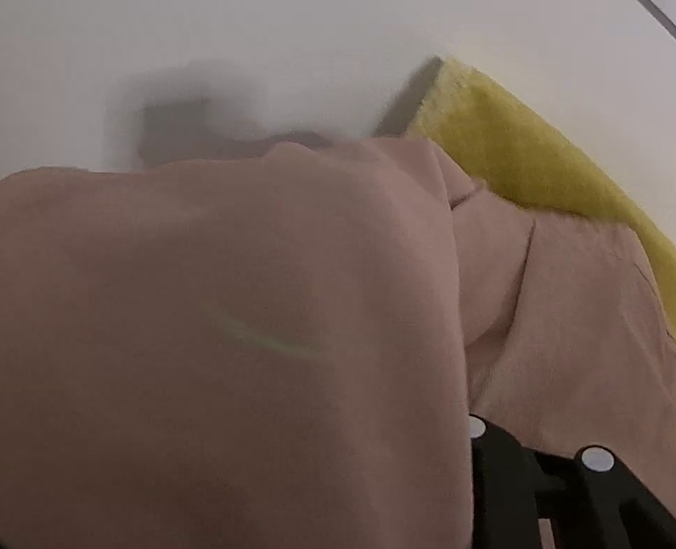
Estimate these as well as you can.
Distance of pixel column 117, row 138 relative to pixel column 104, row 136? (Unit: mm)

27 millimeters.

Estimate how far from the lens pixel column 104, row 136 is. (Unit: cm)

42.0 centimeters.

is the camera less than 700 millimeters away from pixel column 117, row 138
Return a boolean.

True

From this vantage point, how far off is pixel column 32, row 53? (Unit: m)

0.397 meters.

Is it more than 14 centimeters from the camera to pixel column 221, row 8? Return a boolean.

True

